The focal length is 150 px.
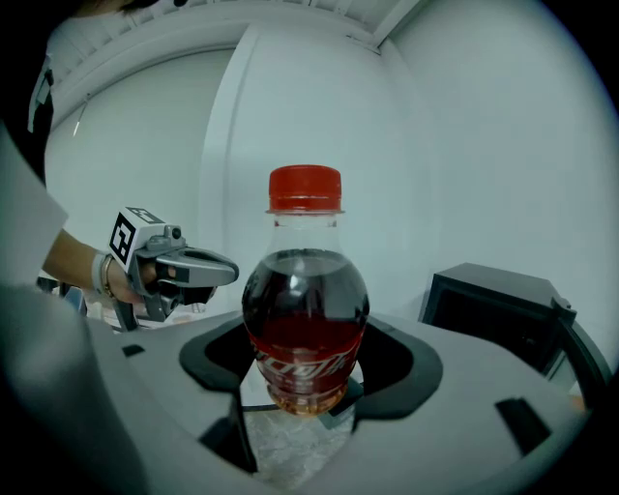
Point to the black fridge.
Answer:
[504, 315]

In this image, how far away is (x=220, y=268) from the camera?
16.3 cm

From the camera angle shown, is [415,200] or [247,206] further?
[415,200]

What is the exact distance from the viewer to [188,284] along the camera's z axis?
14.8cm

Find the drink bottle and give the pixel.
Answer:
(305, 299)

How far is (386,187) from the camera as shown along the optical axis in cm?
64.4

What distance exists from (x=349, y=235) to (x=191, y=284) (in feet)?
1.900

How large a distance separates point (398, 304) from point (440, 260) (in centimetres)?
33.8

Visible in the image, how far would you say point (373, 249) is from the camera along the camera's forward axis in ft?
2.175

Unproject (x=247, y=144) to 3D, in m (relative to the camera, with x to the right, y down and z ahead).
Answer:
(-0.250, -0.399, 0.487)

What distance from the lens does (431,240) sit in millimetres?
650

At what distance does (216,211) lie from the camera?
1.558 feet

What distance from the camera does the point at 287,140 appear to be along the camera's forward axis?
1.701 feet

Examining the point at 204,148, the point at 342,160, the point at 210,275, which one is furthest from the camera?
the point at 342,160

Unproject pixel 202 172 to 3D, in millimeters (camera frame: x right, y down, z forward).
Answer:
(-402, -271, 442)

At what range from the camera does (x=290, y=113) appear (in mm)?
504

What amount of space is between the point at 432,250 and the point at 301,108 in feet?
3.142

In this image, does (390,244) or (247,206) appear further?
(390,244)

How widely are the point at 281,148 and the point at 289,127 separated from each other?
111 mm
